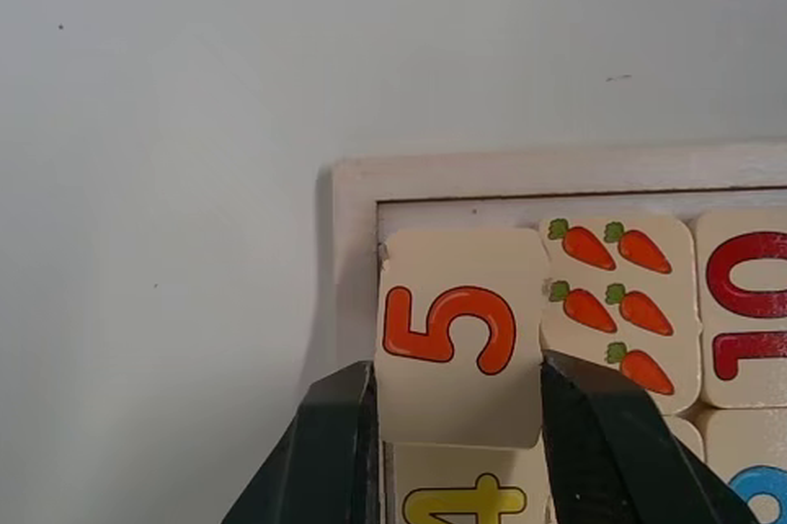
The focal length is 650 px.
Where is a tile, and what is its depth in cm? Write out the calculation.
Pixel: (459, 293)
Endpoints: (456, 442), (465, 230)
Span in pixels = sqrt((465 - 456)^2 + (442 - 230)^2) = 212 px
Actual span: about 3.3 cm
Distance from the camera = focal length * actual span / span in pixels = 650 * 3.3 / 212 = 10.1 cm
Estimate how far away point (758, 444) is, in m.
0.11
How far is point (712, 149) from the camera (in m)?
0.12
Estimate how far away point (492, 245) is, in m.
0.10
